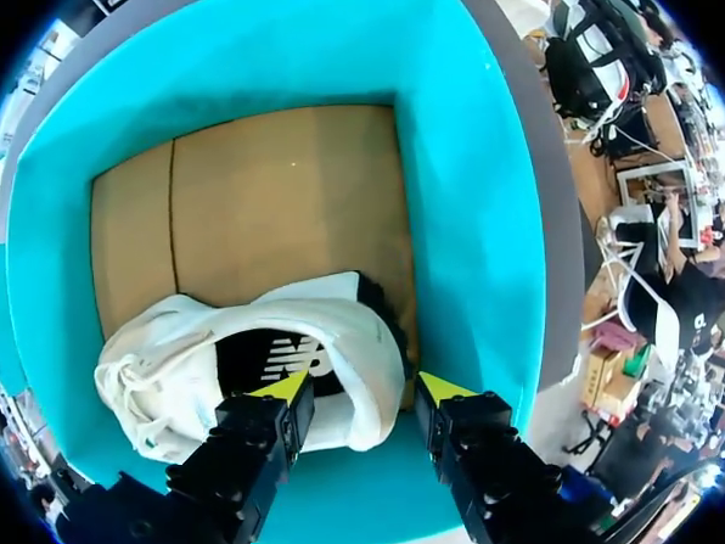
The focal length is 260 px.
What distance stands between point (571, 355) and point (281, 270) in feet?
1.189

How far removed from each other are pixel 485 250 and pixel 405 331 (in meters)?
0.124

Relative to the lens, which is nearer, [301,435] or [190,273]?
[301,435]

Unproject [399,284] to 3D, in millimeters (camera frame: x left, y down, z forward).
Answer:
(-30, 10, 207)

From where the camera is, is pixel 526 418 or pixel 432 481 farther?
pixel 432 481

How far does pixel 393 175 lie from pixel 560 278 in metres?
0.221

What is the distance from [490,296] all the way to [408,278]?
10.7 centimetres

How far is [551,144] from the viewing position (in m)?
0.221

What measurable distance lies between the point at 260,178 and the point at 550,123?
34.0 centimetres

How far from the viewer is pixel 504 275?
9.2 cm

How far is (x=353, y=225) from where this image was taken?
20.1 cm

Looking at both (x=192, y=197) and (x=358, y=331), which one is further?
(x=192, y=197)

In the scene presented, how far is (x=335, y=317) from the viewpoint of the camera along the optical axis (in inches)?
4.76

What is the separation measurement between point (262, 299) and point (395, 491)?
170 millimetres

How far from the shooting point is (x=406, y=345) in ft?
0.693

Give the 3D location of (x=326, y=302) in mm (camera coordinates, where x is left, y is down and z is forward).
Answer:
(19, 16, 133)

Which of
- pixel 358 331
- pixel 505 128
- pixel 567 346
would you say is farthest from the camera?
pixel 567 346

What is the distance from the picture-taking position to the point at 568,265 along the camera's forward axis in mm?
233

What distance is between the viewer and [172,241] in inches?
7.24

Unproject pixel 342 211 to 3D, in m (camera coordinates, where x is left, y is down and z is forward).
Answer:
(0.016, -0.048, 0.199)

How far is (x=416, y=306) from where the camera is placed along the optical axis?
210mm

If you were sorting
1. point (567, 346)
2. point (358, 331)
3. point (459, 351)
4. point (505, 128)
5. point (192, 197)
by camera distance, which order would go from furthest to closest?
point (567, 346) > point (192, 197) > point (459, 351) > point (358, 331) > point (505, 128)

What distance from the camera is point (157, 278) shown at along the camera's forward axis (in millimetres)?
184
